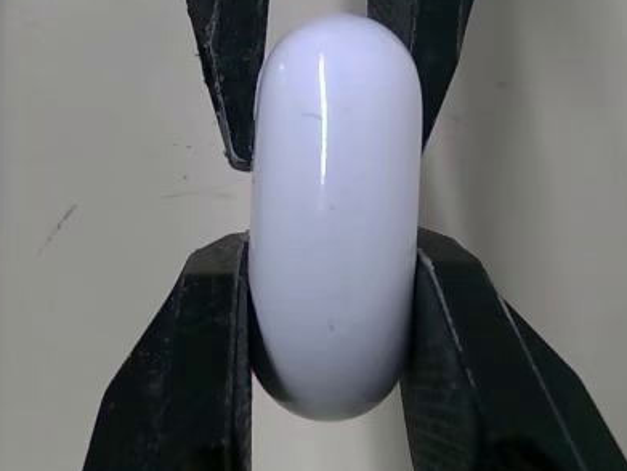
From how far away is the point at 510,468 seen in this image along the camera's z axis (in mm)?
64

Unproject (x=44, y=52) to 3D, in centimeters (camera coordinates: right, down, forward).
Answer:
(-9.8, -6.7, 21.8)

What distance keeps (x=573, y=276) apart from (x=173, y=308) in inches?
5.26

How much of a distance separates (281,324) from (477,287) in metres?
0.022

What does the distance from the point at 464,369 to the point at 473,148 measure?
13.1 centimetres

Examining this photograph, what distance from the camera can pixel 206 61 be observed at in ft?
0.294

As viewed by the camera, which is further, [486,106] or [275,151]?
[486,106]

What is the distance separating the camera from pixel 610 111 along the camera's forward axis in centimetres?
18.4

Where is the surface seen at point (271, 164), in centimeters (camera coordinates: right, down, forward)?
(-0.5, -0.8, 7.3)

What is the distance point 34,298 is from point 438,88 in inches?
5.96

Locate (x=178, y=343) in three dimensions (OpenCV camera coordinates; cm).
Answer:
(-1.4, 1.1, 6.7)

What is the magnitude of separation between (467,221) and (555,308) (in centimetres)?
3.2

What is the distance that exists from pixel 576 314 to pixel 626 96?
0.066m

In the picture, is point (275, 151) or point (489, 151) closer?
point (275, 151)

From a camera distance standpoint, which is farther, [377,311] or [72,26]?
[72,26]

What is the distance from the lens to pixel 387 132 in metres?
0.073

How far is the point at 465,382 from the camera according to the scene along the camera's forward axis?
6.5cm

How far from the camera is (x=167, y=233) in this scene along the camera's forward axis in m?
0.190

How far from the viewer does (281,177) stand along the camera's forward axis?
7.2 cm

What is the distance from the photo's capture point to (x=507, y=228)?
18.0 cm

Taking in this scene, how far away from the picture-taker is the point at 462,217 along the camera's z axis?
0.598 feet
